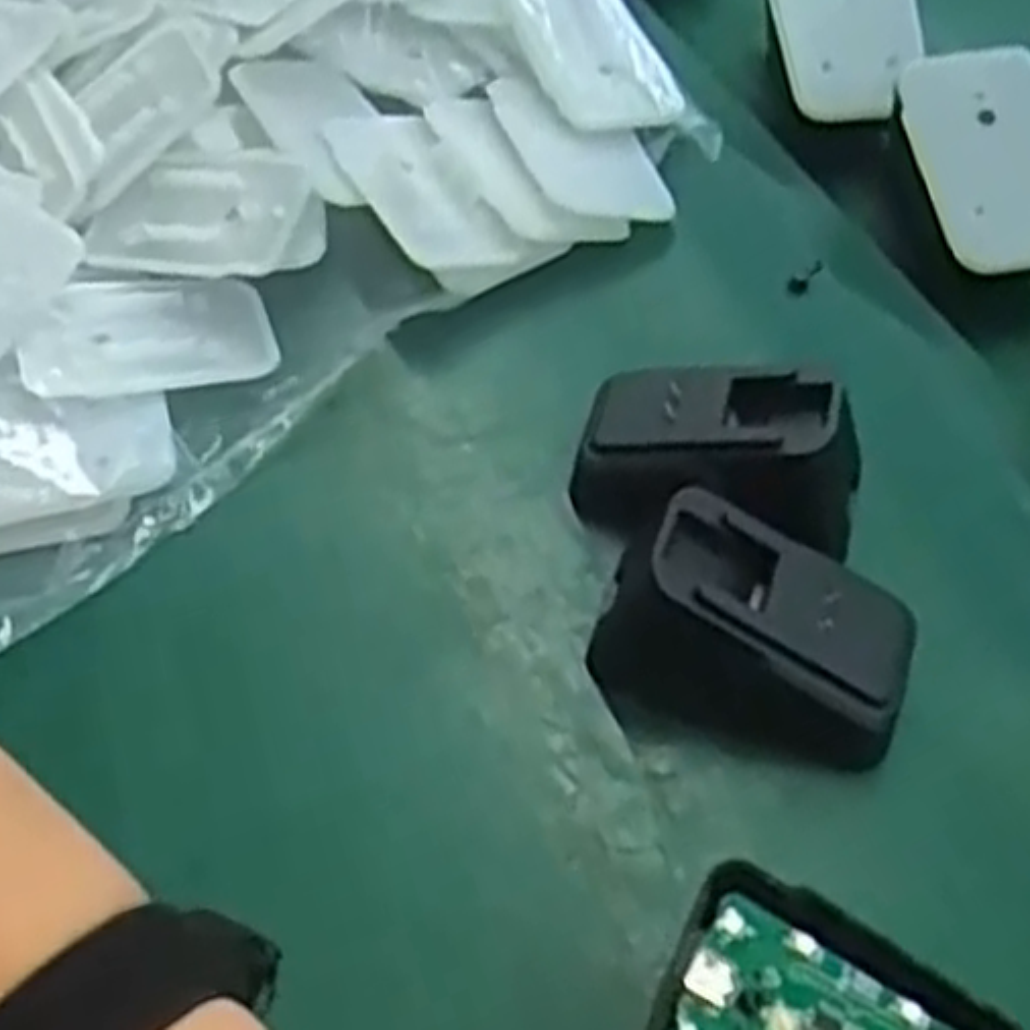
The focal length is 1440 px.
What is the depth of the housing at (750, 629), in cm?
31.7
